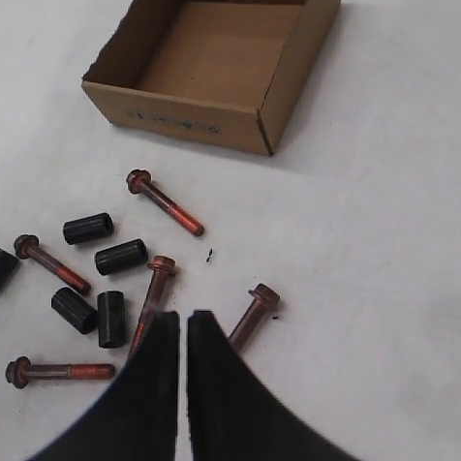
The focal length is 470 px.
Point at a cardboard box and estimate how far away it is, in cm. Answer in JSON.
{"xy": [206, 69], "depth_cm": 39.0}
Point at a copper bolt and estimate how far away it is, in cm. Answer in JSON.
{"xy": [266, 300], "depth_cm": 27.9}
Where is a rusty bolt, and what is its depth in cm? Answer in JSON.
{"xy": [163, 266], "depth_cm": 31.1}
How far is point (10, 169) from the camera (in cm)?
42.1
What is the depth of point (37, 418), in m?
0.308
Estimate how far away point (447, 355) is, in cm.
24.4
